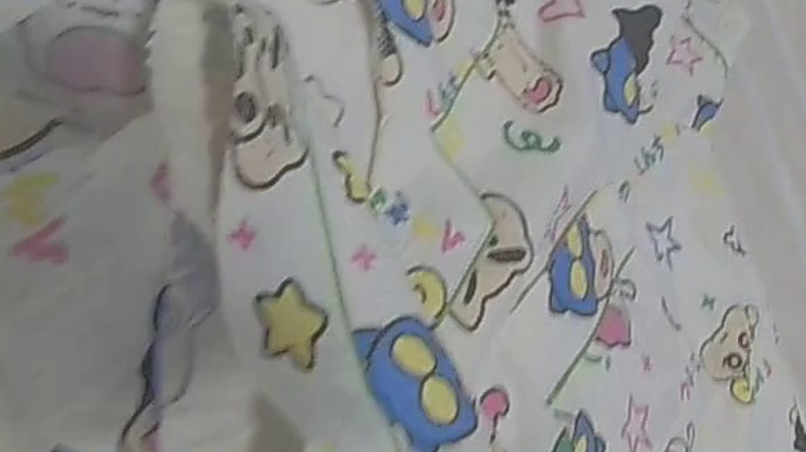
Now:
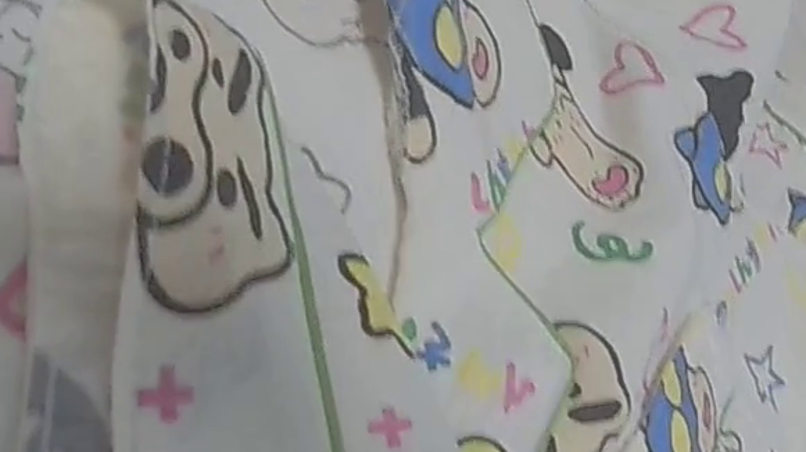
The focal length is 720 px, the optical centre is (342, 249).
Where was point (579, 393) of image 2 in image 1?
[495, 242]
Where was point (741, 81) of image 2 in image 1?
[651, 13]
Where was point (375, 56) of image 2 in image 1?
[362, 8]
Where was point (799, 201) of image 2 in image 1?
[707, 104]
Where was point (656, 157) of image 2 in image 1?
[573, 73]
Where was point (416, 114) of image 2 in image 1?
[389, 52]
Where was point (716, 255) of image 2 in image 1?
[621, 147]
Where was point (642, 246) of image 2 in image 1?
[554, 140]
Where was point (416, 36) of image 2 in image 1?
out of view
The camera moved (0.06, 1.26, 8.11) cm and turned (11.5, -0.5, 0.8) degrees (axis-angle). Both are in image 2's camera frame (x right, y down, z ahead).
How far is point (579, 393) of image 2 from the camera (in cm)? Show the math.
Match in image 1: (495, 242)
Lens distortion: too large to triangulate
Estimated depth ≈ 16.4 cm
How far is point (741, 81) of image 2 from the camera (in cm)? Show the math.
Match in image 1: (651, 13)
Lens distortion: too large to triangulate
Estimated depth ≈ 22.2 cm
